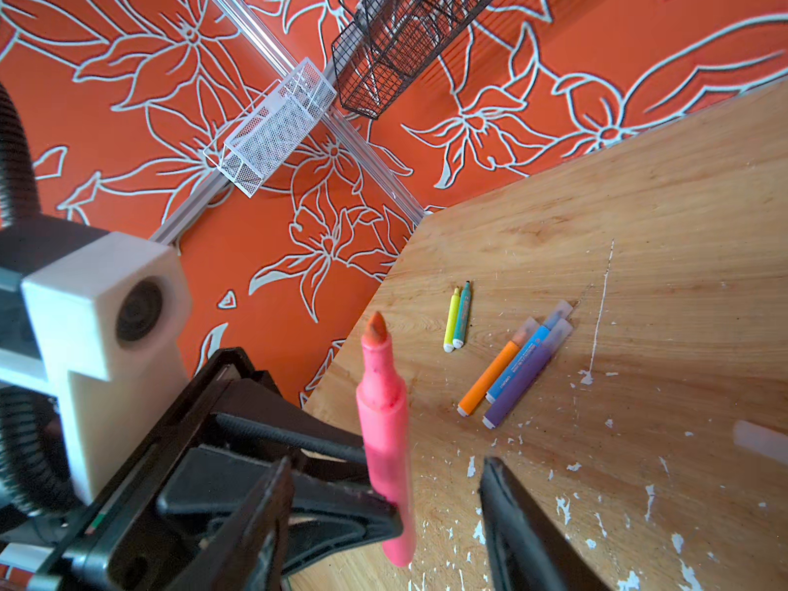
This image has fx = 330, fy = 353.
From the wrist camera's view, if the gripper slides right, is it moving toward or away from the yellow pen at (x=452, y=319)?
toward

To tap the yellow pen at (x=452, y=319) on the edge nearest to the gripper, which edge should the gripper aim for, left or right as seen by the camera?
left

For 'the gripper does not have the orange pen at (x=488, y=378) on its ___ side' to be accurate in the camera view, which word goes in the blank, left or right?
left

